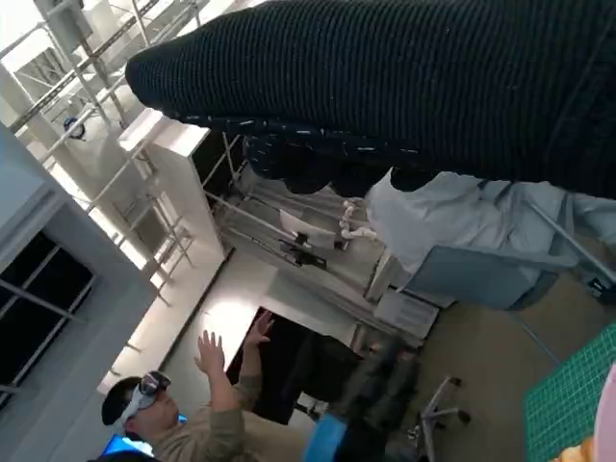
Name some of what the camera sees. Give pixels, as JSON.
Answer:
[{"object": "person", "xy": [184, 423]}]

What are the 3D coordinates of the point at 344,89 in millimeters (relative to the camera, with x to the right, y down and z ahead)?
(6, -23, 64)

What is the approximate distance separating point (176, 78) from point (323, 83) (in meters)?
0.032

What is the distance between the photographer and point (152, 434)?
1132mm

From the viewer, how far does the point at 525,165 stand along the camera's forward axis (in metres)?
0.060

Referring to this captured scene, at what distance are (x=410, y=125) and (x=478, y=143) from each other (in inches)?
0.44

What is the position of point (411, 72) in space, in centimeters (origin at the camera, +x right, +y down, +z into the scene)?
(1.6, -2.5, 6.0)

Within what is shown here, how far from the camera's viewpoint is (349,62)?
0.206 feet

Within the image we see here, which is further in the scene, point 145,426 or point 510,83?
point 145,426

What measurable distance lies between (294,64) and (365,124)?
0.016 m

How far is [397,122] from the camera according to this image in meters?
0.064

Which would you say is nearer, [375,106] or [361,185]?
[375,106]

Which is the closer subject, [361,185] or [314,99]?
[314,99]

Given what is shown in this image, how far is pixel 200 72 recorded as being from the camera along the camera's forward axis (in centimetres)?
7.4

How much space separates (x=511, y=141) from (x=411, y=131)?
0.015m

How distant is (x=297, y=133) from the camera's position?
73mm

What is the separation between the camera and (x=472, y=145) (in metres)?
0.062

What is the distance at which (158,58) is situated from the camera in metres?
0.079
